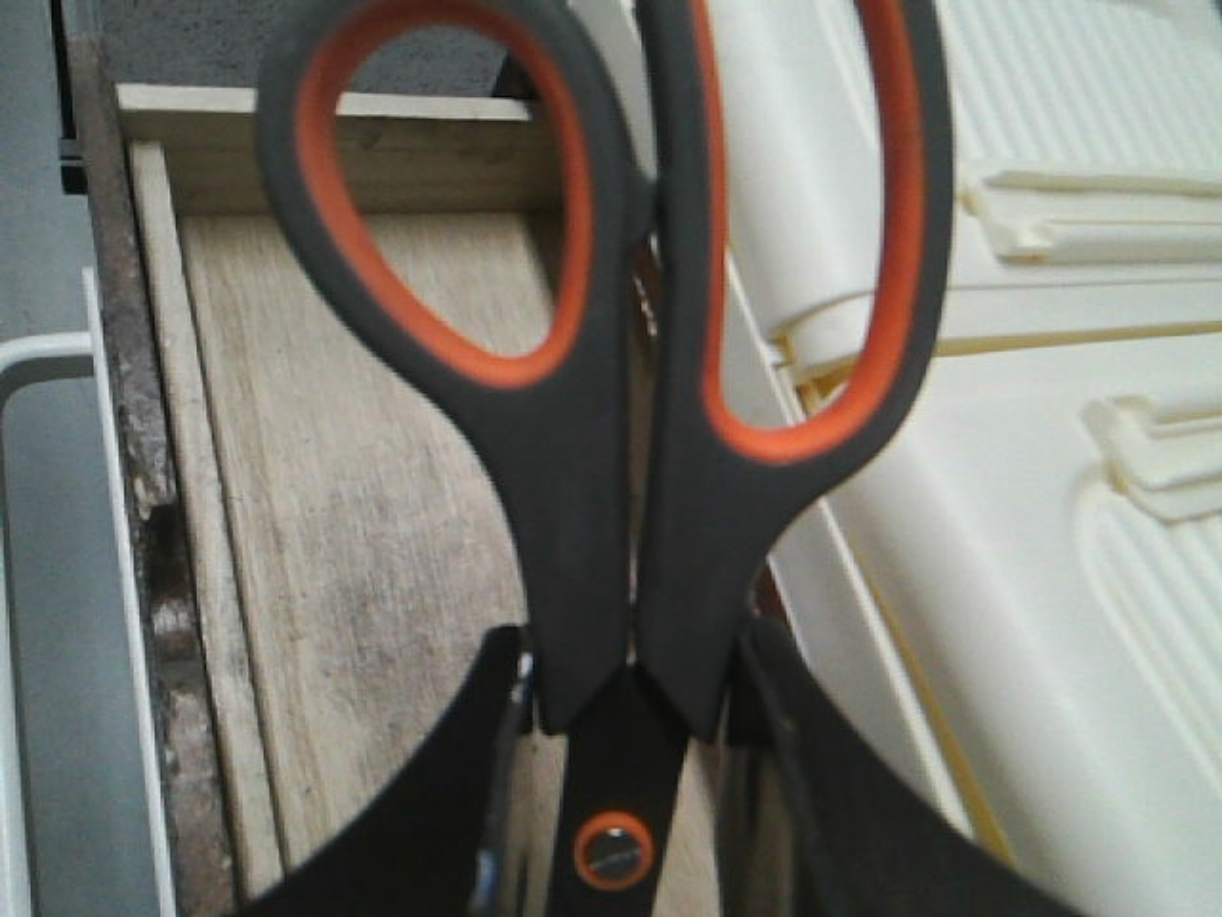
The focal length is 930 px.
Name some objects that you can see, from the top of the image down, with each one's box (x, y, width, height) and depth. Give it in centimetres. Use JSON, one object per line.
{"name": "white plastic container", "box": [710, 0, 512, 917], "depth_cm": 18.9}
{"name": "wooden box", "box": [76, 76, 640, 841], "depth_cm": 27.9}

